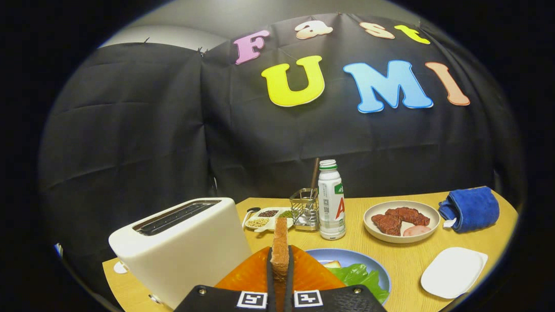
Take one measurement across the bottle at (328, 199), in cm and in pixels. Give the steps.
Physical span ≈ 5.4 cm
Opposite edges: (318, 200), (343, 198)
Apparent span = √((343 - 318)² + (200 - 198)²) = 25 px
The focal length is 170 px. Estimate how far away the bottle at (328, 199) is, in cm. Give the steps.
Depth = focal length × physical span / apparent span = 170 × 5.4 / 25 = 36.7 cm
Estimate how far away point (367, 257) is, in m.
0.219
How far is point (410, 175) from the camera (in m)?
0.510
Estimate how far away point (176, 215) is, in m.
0.212
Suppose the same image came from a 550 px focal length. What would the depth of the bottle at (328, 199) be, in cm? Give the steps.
Depth = focal length × physical span / apparent span = 550 × 5.4 / 25 = 118.8 cm
